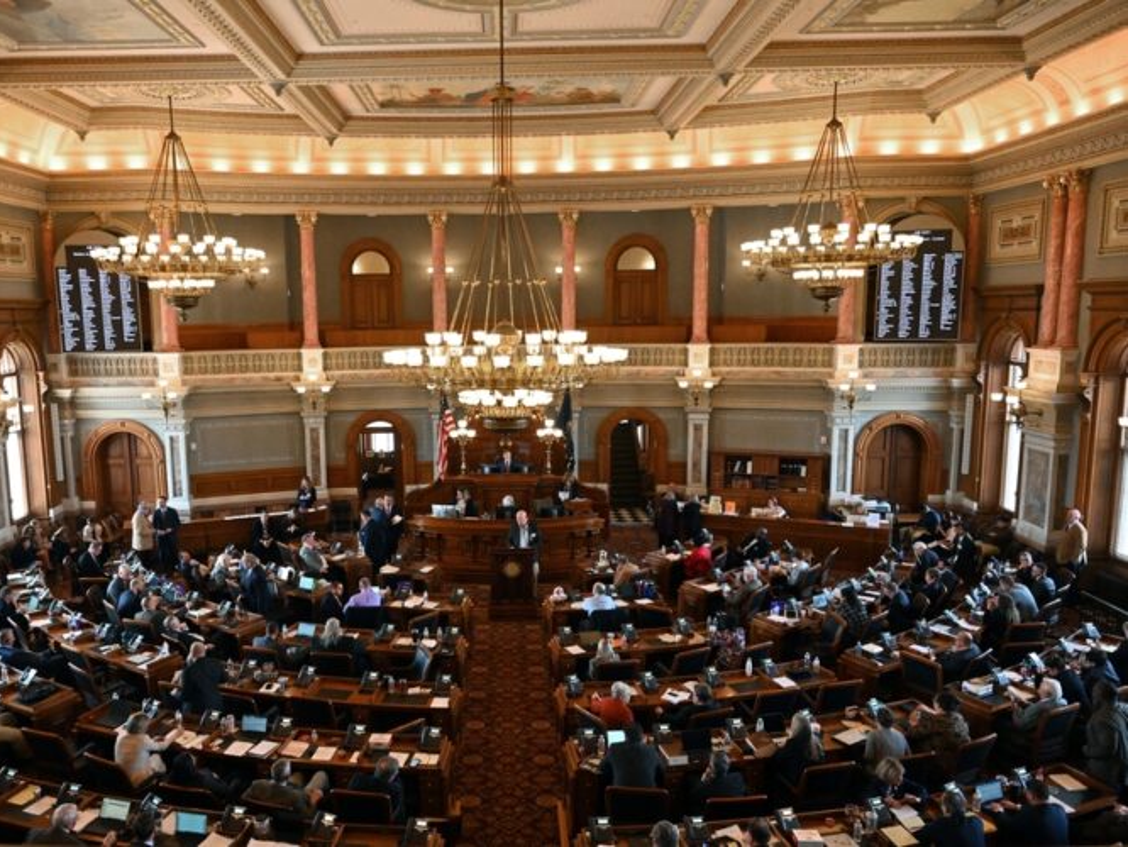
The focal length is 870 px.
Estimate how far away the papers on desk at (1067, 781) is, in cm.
737.1
